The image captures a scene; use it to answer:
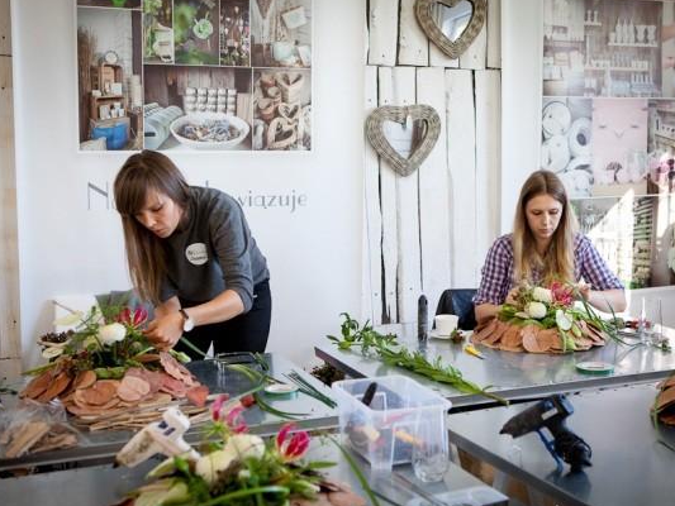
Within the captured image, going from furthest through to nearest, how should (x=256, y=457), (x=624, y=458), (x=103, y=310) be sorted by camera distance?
(x=103, y=310) > (x=624, y=458) > (x=256, y=457)

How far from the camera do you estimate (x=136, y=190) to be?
2.77m

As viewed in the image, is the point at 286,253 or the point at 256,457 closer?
the point at 256,457

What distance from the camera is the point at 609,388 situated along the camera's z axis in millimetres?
2597

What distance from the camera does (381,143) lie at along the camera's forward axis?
183 inches

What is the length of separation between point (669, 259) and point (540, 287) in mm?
2698

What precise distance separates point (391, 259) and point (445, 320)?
151 cm

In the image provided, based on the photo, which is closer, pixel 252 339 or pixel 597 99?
pixel 252 339

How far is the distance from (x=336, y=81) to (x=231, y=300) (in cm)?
204

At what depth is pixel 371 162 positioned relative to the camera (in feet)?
15.4

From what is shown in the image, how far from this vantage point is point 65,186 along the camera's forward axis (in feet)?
13.6

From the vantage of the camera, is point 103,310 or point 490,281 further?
point 490,281

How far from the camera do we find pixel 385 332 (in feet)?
11.5

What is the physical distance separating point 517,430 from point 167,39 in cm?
301

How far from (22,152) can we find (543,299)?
100 inches

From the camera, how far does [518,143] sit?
4988mm

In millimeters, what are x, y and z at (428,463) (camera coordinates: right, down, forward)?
(198, 459, 1832)

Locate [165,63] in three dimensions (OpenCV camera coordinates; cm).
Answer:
(-86, -94, 422)

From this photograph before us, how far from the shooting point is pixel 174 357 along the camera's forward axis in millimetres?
2632

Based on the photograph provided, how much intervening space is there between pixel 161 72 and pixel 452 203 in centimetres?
178

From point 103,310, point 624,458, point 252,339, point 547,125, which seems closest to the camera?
point 624,458

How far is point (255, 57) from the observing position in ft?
14.4

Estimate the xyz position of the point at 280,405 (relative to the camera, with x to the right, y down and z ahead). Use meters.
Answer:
(-0.16, 0.43, 2.38)
